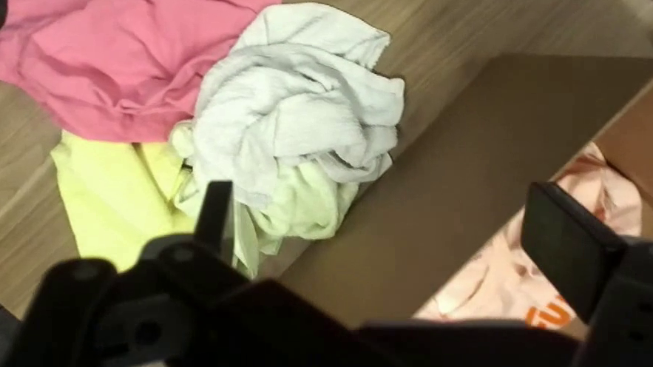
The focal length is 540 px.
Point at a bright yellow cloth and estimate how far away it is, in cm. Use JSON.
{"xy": [120, 179], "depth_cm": 56.2}
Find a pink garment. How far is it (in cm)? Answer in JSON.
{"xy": [110, 55], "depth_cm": 54.7}
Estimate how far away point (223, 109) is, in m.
0.53
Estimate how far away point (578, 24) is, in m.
0.57
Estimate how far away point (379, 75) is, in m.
0.58
